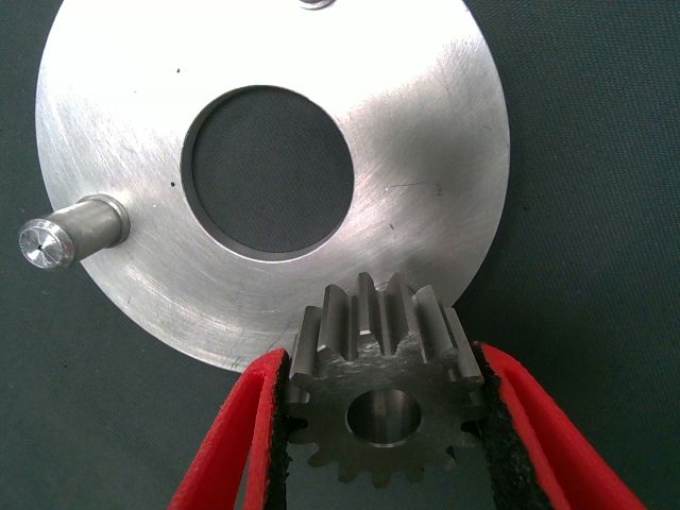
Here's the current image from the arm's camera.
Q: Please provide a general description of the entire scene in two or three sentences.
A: A gripper with red and black fingers is holding a toothed metal gear that has a round hole through its centre. Beyond it, a shiny metal disc with a large central opening and protruding pins lies on a dark, textured surface.
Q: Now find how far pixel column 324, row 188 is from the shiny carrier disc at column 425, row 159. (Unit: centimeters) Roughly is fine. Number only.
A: 3
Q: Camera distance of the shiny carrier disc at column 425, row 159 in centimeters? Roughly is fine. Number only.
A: 11
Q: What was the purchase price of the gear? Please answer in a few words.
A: The photo cannot reveal that.
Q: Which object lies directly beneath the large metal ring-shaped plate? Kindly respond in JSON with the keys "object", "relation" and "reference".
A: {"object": "dark surface", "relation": "under", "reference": "metal disc"}
